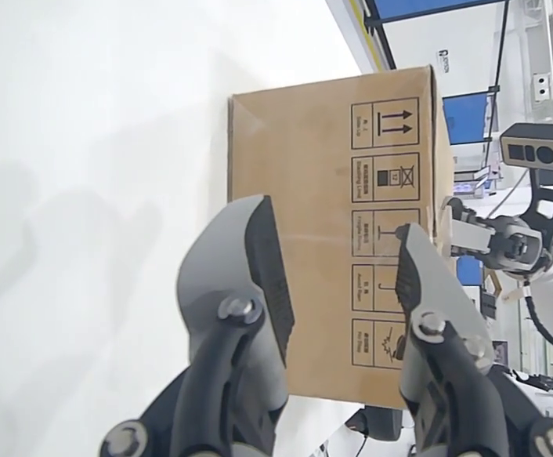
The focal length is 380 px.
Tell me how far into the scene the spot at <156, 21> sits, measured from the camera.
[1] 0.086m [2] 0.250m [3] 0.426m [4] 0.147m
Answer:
2
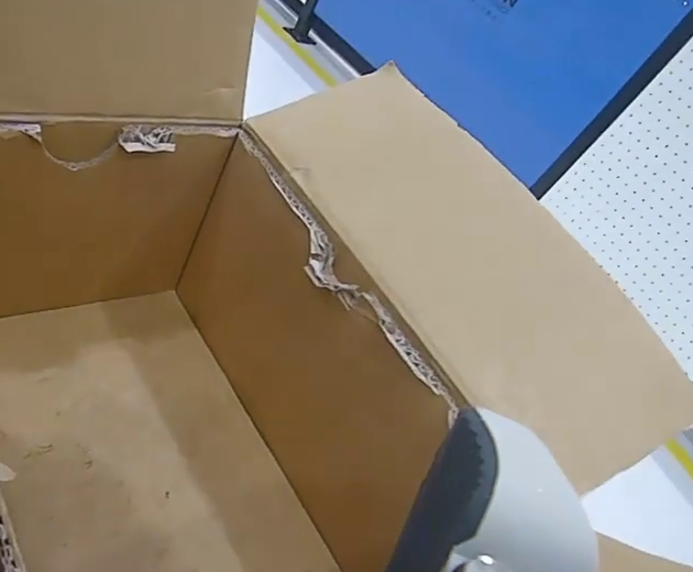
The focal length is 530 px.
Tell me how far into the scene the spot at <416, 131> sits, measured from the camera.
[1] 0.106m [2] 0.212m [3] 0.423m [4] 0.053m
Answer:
3
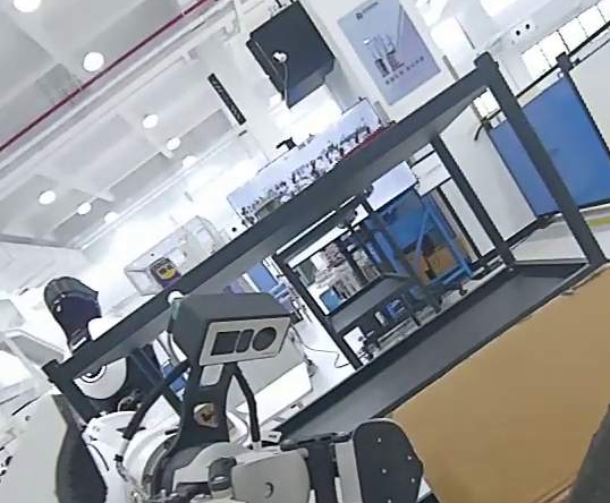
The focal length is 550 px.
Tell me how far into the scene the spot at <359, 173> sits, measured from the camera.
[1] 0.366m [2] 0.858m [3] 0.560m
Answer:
2
